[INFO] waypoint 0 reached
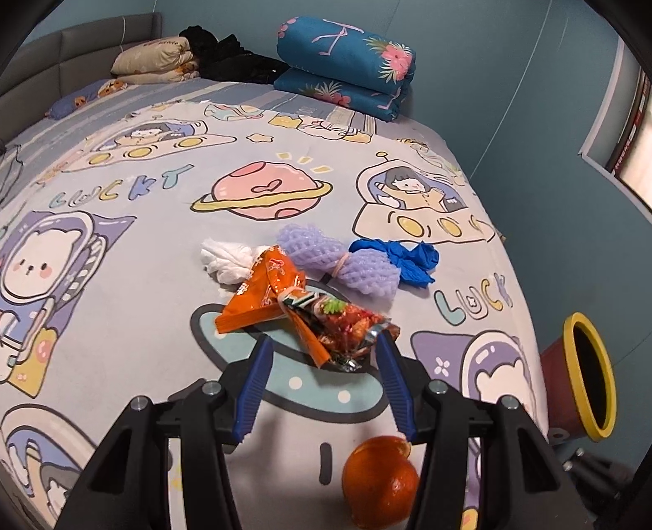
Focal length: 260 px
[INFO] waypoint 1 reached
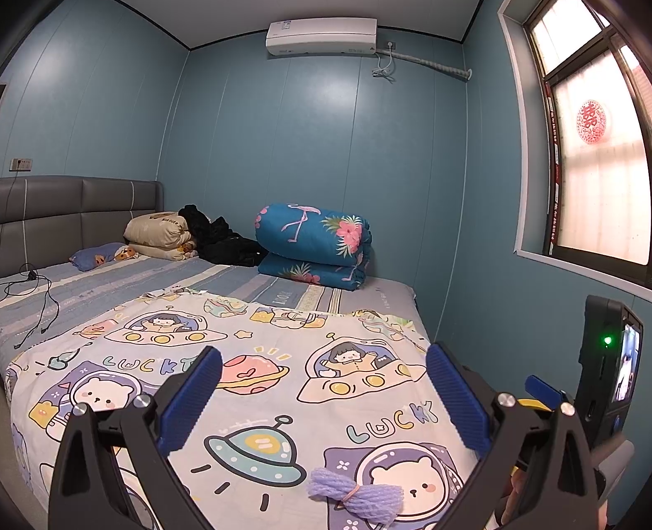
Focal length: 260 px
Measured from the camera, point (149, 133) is 1.780 m away.
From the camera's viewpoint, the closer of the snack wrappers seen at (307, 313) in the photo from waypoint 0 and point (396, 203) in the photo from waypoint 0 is the snack wrappers seen at (307, 313) in the photo from waypoint 0.
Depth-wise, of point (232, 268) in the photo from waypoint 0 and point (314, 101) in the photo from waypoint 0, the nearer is point (232, 268) in the photo from waypoint 0.
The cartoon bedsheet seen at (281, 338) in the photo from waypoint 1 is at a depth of 0.724 m.
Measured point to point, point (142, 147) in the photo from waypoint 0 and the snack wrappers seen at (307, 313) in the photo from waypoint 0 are 0.481 m apart.
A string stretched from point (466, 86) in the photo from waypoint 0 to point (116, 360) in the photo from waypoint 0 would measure 1.809 m.
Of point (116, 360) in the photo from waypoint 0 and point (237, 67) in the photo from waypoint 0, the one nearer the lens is point (116, 360) in the photo from waypoint 0.
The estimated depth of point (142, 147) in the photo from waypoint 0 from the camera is 0.364 m.
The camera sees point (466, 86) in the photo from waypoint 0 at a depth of 1.083 m.
